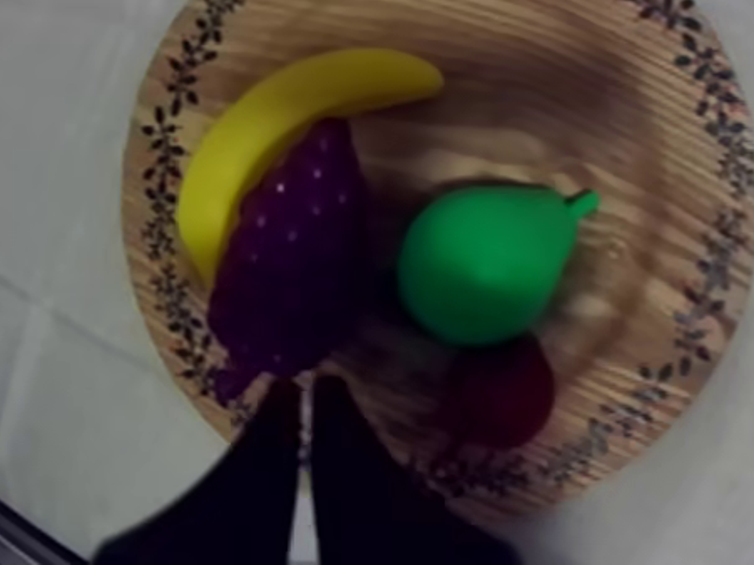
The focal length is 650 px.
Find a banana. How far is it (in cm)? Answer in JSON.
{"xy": [343, 84], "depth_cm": 27.0}
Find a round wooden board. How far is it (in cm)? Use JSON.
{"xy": [589, 101], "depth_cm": 26.9}
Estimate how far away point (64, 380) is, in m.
0.350
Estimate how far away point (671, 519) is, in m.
0.269
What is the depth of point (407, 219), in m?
0.293
